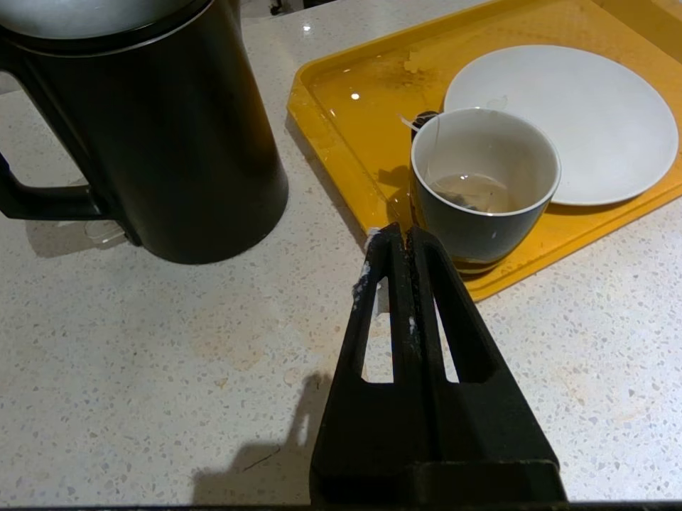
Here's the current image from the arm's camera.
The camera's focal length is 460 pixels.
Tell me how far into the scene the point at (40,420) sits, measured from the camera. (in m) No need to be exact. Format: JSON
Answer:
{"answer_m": 0.31}
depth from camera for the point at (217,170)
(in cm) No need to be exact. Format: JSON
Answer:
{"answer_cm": 31}
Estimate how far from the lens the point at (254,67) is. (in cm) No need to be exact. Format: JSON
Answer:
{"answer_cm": 49}
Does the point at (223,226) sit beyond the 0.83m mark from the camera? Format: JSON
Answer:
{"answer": false}
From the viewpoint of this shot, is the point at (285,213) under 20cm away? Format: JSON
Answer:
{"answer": false}
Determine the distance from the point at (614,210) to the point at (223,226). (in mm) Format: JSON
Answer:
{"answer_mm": 312}
